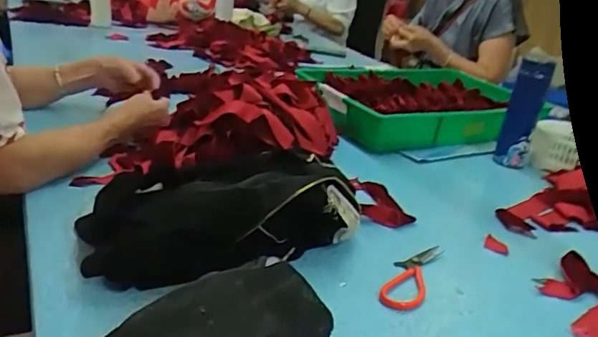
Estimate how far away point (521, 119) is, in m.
0.985
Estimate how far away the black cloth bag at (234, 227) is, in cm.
65.7
